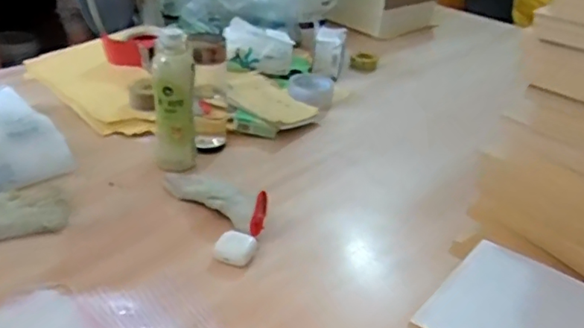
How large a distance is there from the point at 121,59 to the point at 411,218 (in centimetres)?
74.8

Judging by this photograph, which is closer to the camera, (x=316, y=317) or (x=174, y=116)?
(x=316, y=317)

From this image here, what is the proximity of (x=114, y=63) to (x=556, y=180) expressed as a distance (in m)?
0.901

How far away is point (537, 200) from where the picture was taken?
0.594 m

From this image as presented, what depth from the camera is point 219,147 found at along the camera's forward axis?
954mm

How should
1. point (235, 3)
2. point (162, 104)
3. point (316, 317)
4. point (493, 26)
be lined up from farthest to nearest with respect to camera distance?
point (493, 26), point (235, 3), point (162, 104), point (316, 317)

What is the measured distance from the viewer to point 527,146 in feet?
1.924

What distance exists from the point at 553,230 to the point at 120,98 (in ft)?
2.587

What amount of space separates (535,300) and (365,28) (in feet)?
3.902

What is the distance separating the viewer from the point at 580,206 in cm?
55.7

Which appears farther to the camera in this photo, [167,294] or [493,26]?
[493,26]

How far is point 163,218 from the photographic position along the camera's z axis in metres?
0.755

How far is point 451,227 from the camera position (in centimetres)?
66.6

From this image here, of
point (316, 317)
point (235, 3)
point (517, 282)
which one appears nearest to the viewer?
point (517, 282)

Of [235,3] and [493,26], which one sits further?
[493,26]

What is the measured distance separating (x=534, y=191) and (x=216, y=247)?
1.229ft

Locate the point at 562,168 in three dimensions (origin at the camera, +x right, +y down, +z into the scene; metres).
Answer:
(0.273, 0.004, 0.564)

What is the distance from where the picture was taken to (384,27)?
5.035ft

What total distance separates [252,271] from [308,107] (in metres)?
0.433

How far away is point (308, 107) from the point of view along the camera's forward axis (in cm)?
104.5

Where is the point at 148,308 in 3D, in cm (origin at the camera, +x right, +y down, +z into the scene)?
(-16.0, 16.0, 62.2)

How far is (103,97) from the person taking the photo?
1072 millimetres

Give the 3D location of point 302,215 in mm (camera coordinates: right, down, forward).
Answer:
(14, 70, 768)
